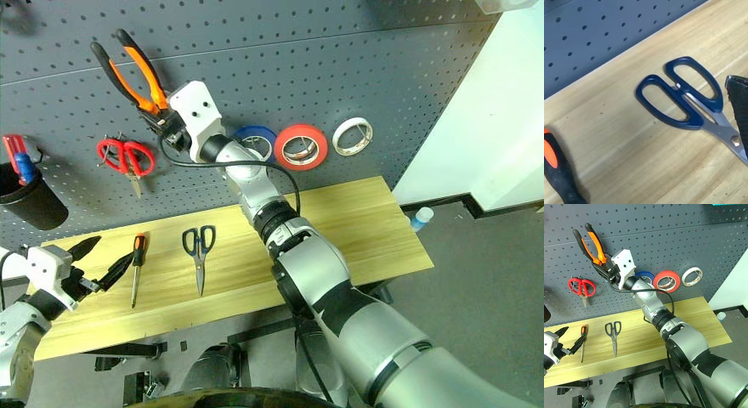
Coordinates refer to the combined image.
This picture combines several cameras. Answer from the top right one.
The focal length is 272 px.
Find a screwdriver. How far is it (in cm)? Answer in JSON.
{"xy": [558, 172], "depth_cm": 23.3}
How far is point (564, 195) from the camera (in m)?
0.23
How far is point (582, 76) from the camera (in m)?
0.33
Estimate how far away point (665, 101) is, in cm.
28.9
